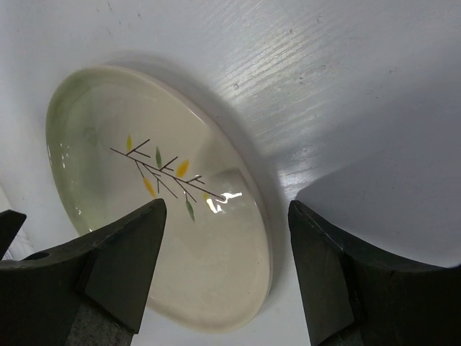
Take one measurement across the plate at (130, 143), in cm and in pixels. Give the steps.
True size ≈ 20.5 cm
Edge pixels: (59, 86), (263, 301)
Size in pixels = √((263 − 59)² + (301 − 86)²) = 296 px
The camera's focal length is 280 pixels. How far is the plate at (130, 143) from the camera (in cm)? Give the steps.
Depth = focal length × true size / size in pixels = 280 × 20.5 / 296 = 19.4 cm
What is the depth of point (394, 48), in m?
0.10
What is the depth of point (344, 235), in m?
0.10
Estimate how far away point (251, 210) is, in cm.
16.2
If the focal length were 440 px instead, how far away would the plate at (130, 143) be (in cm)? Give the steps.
Depth = focal length × true size / size in pixels = 440 × 20.5 / 296 = 30.5 cm
